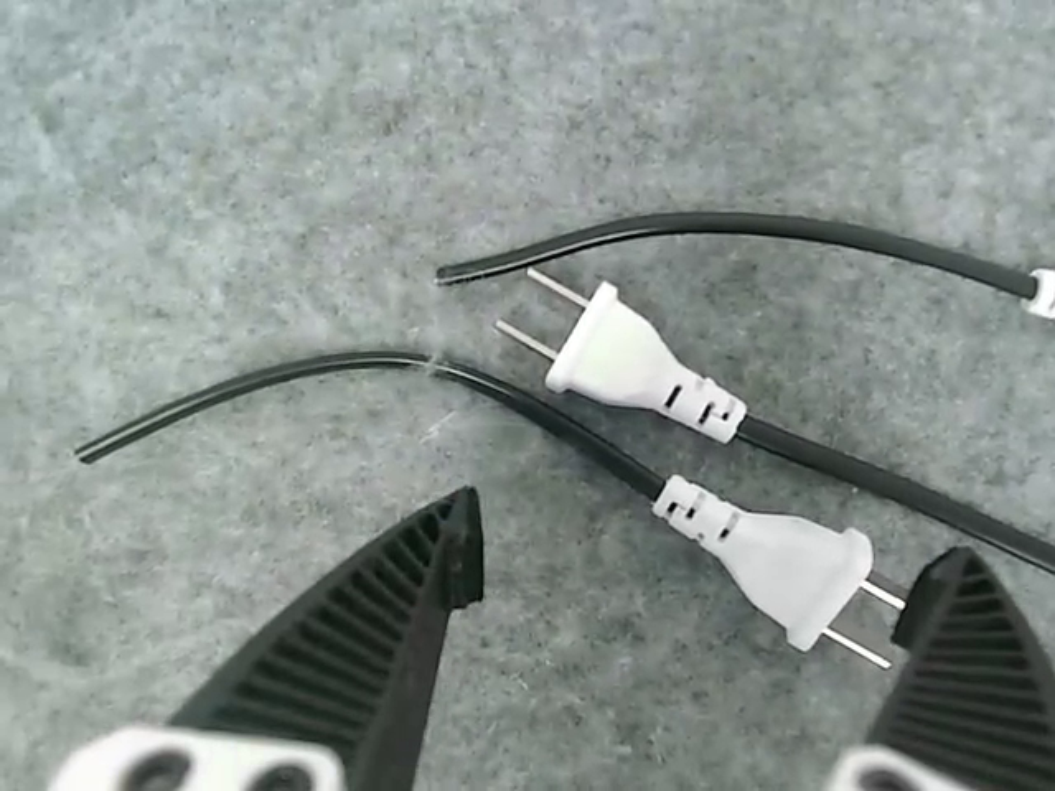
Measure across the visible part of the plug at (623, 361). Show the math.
Physical size ≈ 1.9 cm
Edge pixels: (610, 404), (638, 313)
Size in pixels = √((638 − 610)² + (404 − 313)²) = 95 px
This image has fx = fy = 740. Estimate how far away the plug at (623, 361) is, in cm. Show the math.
Depth = focal length × physical size ÷ size in pixels = 740 × 1.9 ÷ 95 = 14.8 cm
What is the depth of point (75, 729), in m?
0.147
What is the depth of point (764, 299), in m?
0.164
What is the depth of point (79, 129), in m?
0.167
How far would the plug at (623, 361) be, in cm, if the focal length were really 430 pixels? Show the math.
Depth = focal length × physical size ÷ size in pixels = 430 × 1.9 ÷ 95 = 8.6 cm
